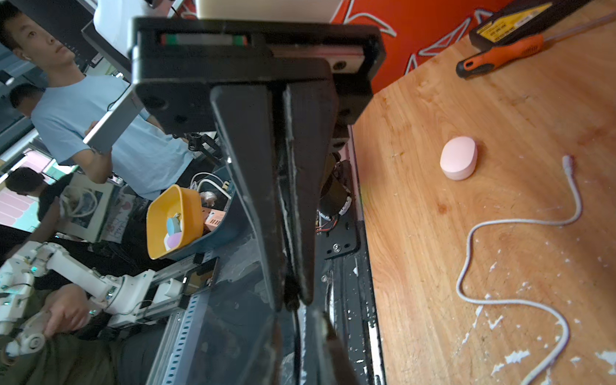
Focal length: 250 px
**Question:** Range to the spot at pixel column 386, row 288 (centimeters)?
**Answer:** 34 centimeters

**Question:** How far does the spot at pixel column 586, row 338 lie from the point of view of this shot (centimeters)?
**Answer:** 22 centimeters

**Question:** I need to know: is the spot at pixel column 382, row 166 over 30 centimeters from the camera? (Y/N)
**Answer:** Y

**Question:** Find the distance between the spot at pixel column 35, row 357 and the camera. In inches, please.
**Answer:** 25 inches

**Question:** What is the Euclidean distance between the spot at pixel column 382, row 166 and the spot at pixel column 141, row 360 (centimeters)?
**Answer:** 83 centimeters

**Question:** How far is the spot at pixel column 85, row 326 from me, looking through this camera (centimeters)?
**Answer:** 77 centimeters

